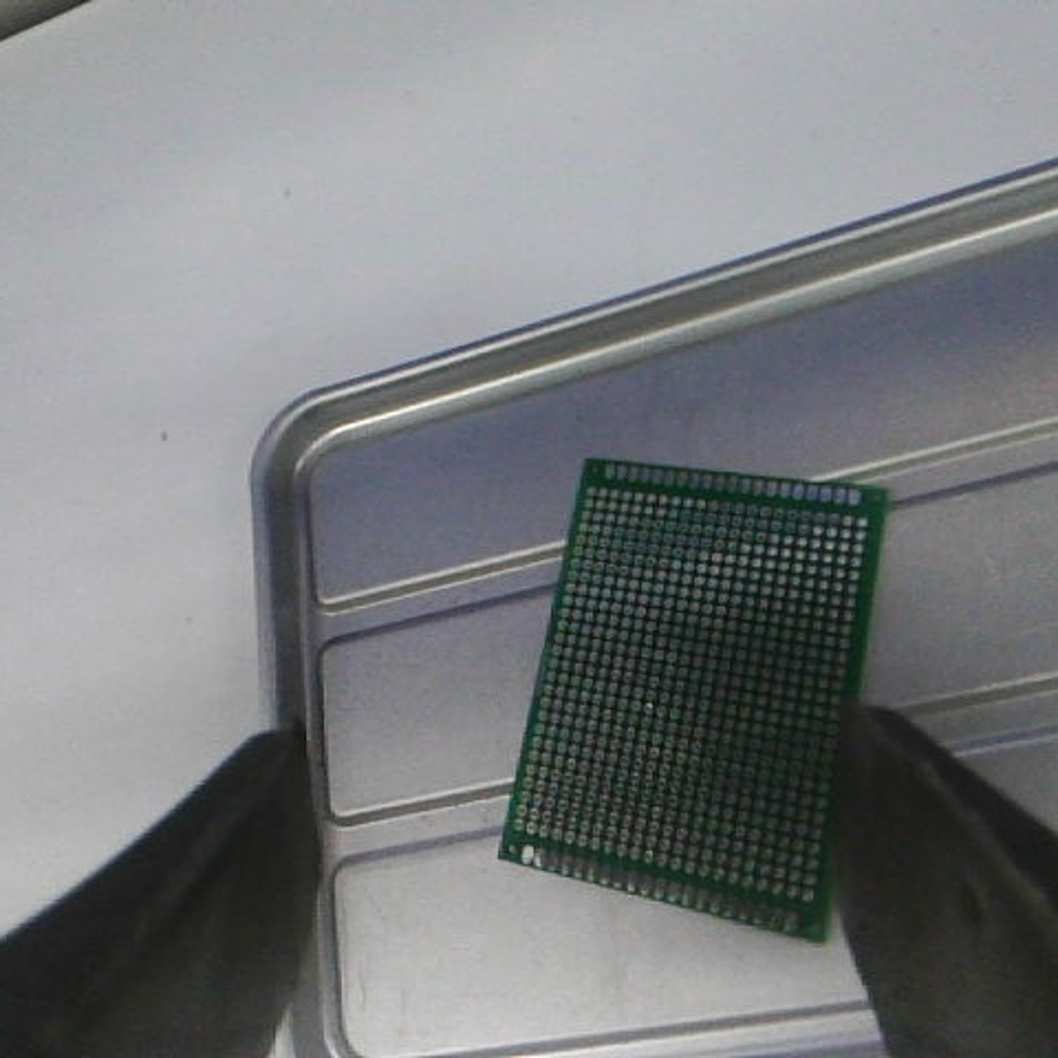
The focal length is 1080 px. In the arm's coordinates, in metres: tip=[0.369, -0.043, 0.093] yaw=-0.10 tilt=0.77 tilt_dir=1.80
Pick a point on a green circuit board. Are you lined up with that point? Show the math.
Green circuit board: pixel (713, 605)
Where the gripper would land if lowered straight down: (722, 843)
Offset right in the image ≈ 0.002 m
Offset up in the image ≈ 0.043 m
Image right, in the arm's axes = (cos(yaw), sin(yaw)) = (cos(-0.10), sin(-0.10)) = (0.995, -0.100)
Image up, in the arm's axes = (-sin(yaw), cos(yaw)) = (0.100, 0.995)
Move = offset right × image right + offset up × image up = 0.002 × (0.995, -0.100) + 0.043 × (0.100, 0.995) = (0.006, 0.043) m
Goal = tip + move = (0.369, -0.043) + (0.006, 0.043) = (0.375, 0.000) m
Length of the move = √(0.006² + 0.043²) = 0.043 m
Lined up (within 0.02 m)? 0.043 ≥ 0.02, so no
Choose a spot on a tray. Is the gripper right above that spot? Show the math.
Tray: pixel (1026, 351)
Where the gripper would land if lowered straight down: (722, 843)
Offset right in the image ≈ 0.063 m
Offset up in the image ≈ 0.086 m
Image right, in the arm's axes = (cos(yaw), sin(yaw)) = (cos(-0.10), sin(-0.10)) = (0.995, -0.100)
Image up, in the arm's axes = (-sin(yaw), cos(yaw)) = (0.100, 0.995)
Move = offset right × image right + offset up × image up = 0.063 × (0.995, -0.100) + 0.086 × (0.100, 0.995) = (0.071, 0.079) m
Goal = tip + move = (0.369, -0.043) + (0.071, 0.079) = (0.440, 0.036) m
Length of the move = √(0.071² + 0.079²) = 0.106 m
Lined up (within 0.02 m)? 0.106 ≥ 0.02, so no
